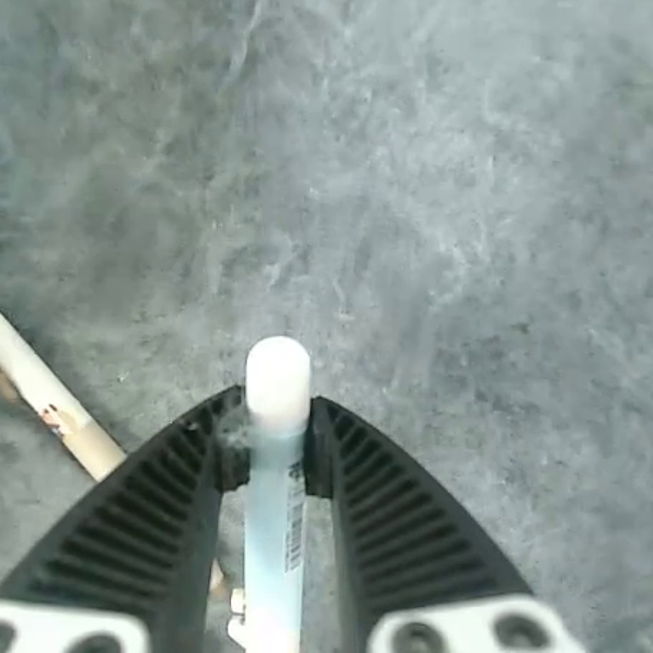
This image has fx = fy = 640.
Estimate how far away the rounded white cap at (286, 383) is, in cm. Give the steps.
Physical size ≈ 1.2 cm
Opposite edges: (246, 383), (309, 383)
Size in pixels = 309 − 246 = 63 px
Depth = focal length × physical size ÷ size in pixels = 640 × 1.2 ÷ 63 = 12.2 cm
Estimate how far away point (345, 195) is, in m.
0.207
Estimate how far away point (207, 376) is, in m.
0.204
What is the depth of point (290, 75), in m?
0.205
